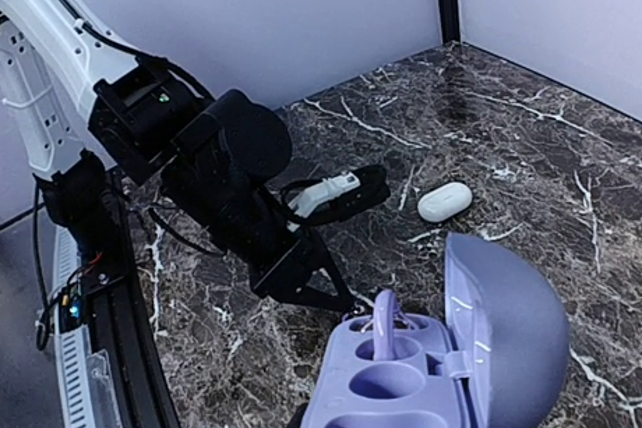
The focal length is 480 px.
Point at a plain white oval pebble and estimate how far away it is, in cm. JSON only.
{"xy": [451, 197], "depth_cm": 54.2}
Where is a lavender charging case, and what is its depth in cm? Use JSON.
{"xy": [415, 392], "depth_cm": 7.5}
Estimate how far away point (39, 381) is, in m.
0.410
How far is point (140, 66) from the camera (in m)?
0.346
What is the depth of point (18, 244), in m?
0.614
